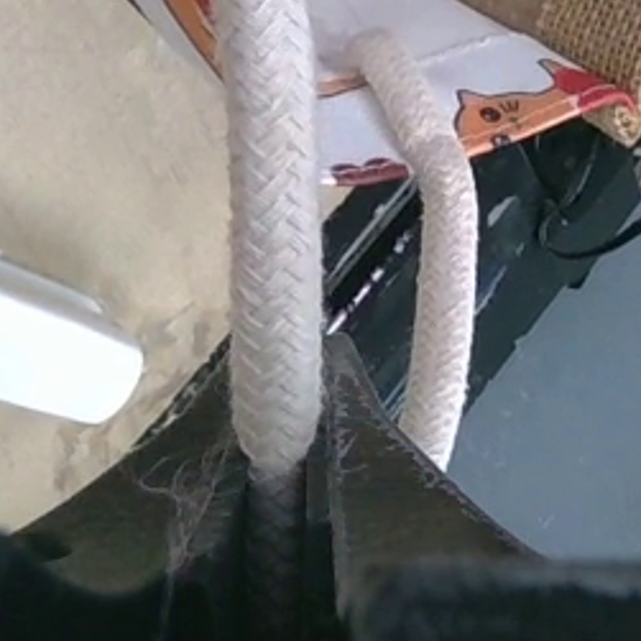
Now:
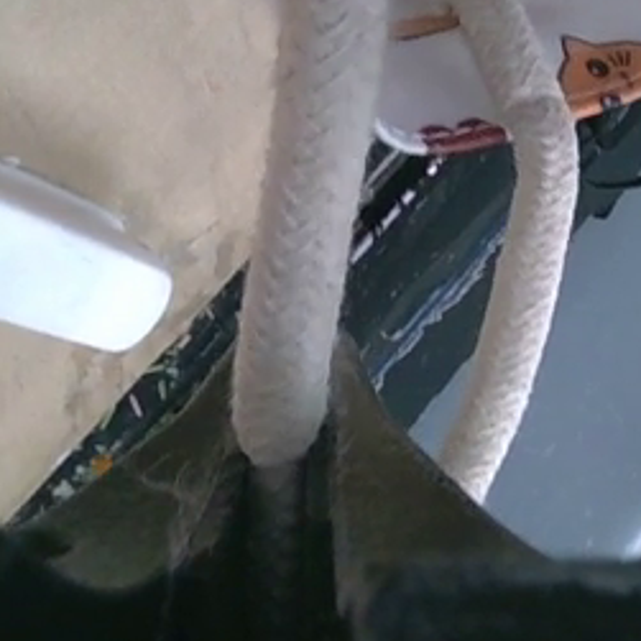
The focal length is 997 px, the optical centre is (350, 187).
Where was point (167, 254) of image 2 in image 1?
[145, 334]
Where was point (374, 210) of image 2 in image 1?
[345, 290]
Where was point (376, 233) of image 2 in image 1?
[349, 309]
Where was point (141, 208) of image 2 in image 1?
[118, 292]
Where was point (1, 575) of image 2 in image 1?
on the gripper
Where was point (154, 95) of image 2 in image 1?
[124, 188]
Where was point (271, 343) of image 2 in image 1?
moved
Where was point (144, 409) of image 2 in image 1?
hidden
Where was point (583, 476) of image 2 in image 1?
hidden
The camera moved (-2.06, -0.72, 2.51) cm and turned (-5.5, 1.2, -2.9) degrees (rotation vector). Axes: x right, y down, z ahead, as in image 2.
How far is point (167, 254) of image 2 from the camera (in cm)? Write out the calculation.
Same point in image 1: (145, 334)
Lens distortion: small
With the camera's turn undone = (145, 334) rotated by (5.5, -1.2, 2.9) degrees = (120, 227)
Parallax in x = 120 - 167 = -47 px
Pixels from centre = 120 - 350 = -230 px
Depth = (focal length * move right - pixels from centre * move ahead) / parallax = (997 * (-2.06) - (-230) * 2.51) / (-47) = (-2053.82 - (-577.3)) / (-47) = -1476.52 / (-47) = 31.4 cm
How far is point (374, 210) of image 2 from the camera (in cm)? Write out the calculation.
Same point in image 1: (345, 290)
Lens distortion: small
With the camera's turn undone = (345, 290) rotated by (5.5, -1.2, 2.9) degrees = (321, 193)
Parallax in x = 321 - 374 = -53 px
Pixels from centre = 321 - 350 = -29 px
Depth = (focal length * move right - pixels from centre * move ahead) / parallax = (997 * (-2.06) - (-29) * 2.51) / (-53) = (-2053.82 - (-72.79)) / (-53) = -1981.03 / (-53) = 37.4 cm
